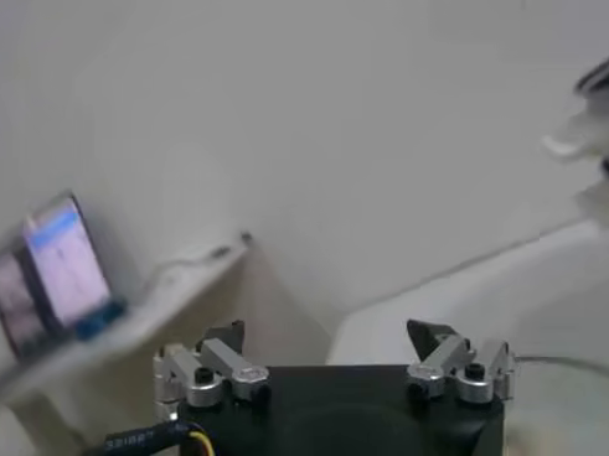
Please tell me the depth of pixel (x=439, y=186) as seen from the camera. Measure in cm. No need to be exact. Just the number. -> 66
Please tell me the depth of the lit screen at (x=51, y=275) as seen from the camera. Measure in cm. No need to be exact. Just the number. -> 89
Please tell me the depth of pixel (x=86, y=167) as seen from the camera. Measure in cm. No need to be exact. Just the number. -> 85
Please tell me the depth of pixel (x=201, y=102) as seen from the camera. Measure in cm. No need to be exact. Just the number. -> 74
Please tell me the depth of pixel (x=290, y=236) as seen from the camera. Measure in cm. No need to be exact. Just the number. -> 76
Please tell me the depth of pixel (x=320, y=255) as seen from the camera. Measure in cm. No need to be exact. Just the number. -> 75
